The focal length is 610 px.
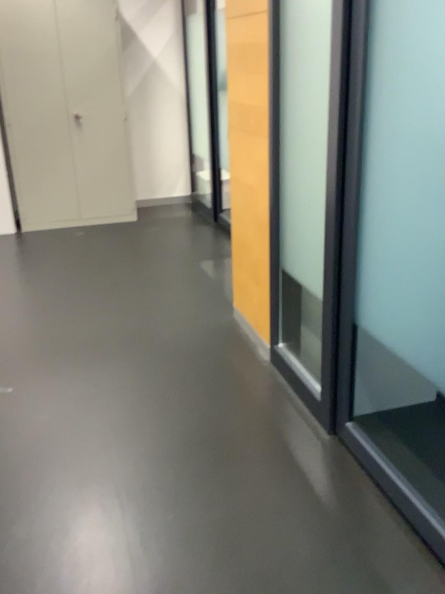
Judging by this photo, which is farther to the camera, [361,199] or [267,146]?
[267,146]

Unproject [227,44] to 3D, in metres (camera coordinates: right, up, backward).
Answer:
(0.02, 1.21, -2.90)

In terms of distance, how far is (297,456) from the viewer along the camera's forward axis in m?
2.31

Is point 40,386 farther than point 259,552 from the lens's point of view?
Yes

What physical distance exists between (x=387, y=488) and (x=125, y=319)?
6.27 ft

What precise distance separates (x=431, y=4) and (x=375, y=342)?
4.26ft

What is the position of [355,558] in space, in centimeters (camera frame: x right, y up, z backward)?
(39, -77, -185)

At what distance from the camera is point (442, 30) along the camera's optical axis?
1.49 metres

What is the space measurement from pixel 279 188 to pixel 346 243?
0.74 m

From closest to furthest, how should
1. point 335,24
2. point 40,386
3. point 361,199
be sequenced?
point 335,24
point 361,199
point 40,386

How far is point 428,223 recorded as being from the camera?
1.65m

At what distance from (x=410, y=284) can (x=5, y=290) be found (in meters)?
2.95

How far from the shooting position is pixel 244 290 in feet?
10.6

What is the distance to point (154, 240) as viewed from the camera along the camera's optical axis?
16.2ft

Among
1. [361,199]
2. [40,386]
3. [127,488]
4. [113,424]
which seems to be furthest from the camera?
[40,386]

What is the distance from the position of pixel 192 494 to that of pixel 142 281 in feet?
6.97

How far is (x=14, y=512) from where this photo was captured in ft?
6.84

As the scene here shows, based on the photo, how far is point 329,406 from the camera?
234cm

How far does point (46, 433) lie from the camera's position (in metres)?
2.50

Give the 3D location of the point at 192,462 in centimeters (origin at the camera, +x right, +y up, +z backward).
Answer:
(-11, -61, -230)

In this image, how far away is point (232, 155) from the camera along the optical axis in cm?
312

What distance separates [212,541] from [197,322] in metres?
1.65

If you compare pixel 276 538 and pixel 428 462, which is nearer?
pixel 276 538
